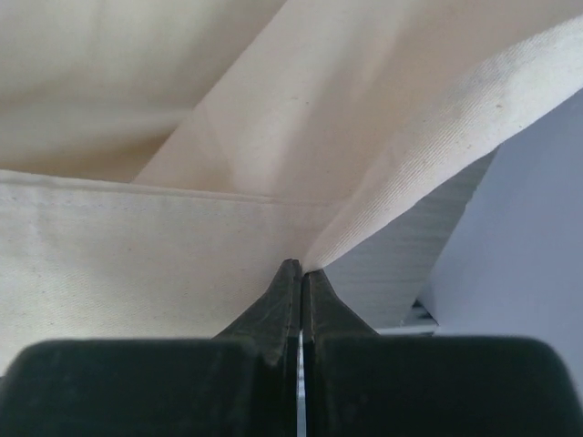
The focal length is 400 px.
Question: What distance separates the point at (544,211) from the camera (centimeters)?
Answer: Approximately 32.5 centimeters.

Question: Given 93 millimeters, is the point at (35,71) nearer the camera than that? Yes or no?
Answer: No.

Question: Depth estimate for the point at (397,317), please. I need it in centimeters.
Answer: Approximately 39.2 centimeters.

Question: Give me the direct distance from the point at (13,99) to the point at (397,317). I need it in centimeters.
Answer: Approximately 34.9 centimeters.

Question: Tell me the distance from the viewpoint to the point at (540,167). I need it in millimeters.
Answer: Approximately 328 millimeters.

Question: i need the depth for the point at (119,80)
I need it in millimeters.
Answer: Approximately 213 millimeters.

